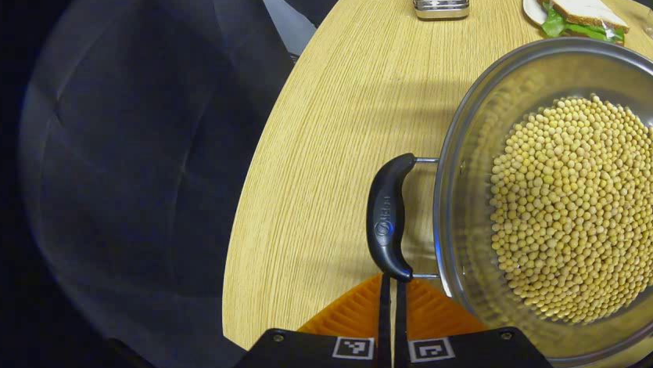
Q1. Ranking the spot at pixel (299,26) and the pot handle at (384,217) by distance from the camera, which comes out farther?
[1] the spot at pixel (299,26)
[2] the pot handle at (384,217)
A1. [1] the spot at pixel (299,26)

Q2. What's the distance to the spot at pixel (417,92) from the camera position?
[1] 36.6 cm
[2] 21.5 cm
[3] 62.2 cm
A2. [2] 21.5 cm

Q3. The spot at pixel (345,334) is how far from the camera?
[1] 8.4 cm
[2] 17.6 cm
A3. [1] 8.4 cm

Q4. Distance of the spot at pixel (426,311) from the lens?
[1] 4.1 cm
[2] 6.2 cm
[3] 9.4 cm
A4. [3] 9.4 cm

Q5. how far past the spot at pixel (402,60) is the spot at pixel (210,38), depth-wise
[1] 17.1 cm
[2] 10.8 cm
A5. [1] 17.1 cm

